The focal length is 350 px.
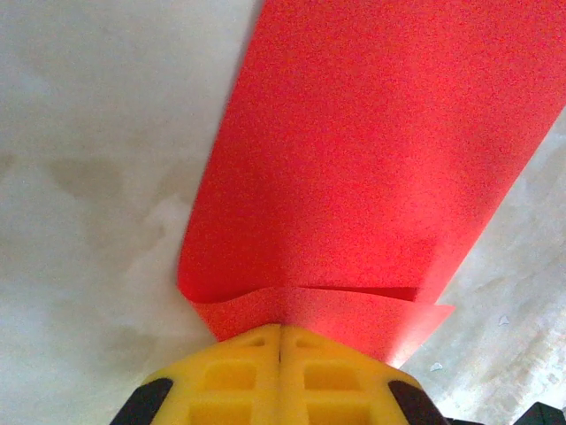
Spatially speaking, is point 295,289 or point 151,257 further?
point 295,289

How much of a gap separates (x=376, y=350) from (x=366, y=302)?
0.088 ft

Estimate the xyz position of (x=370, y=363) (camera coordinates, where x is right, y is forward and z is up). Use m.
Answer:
(0.019, 0.070, -0.030)

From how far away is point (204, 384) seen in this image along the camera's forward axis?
0.067 meters

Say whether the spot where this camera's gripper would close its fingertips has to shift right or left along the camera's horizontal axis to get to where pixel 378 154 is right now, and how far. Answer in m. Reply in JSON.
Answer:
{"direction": "right", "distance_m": 0.024}

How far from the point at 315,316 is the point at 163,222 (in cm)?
5.3

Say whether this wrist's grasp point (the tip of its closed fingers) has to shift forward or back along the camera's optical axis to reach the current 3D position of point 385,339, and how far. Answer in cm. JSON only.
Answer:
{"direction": "forward", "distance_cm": 2.9}

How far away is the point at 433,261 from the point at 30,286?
0.112 meters

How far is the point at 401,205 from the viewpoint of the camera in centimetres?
9.6

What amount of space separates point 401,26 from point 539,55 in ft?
0.183

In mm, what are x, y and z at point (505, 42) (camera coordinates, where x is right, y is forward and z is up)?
(58, 88, 44)

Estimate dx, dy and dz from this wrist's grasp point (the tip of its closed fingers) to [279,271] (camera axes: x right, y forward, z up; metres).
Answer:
(0.000, -0.010, 0.021)

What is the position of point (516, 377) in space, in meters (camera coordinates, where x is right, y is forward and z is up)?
(0.180, 0.258, -0.122)

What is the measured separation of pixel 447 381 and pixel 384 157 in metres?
0.155

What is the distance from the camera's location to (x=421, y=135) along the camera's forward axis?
0.088 m

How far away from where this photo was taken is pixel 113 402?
76mm

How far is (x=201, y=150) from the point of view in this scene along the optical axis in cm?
6.2

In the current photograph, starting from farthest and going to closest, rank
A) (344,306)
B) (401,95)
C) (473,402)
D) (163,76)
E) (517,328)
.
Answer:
(473,402), (517,328), (344,306), (401,95), (163,76)

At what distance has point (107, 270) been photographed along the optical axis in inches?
2.45

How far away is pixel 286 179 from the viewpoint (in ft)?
0.241

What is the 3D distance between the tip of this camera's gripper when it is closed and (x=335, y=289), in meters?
0.021

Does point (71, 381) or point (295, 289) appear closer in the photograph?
point (71, 381)

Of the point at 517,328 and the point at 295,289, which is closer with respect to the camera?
the point at 295,289

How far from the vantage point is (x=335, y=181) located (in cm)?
8.0

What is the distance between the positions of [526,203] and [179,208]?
139mm

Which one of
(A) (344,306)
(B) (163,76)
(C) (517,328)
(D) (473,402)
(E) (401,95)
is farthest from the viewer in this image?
(D) (473,402)

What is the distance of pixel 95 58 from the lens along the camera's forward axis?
0.048 meters
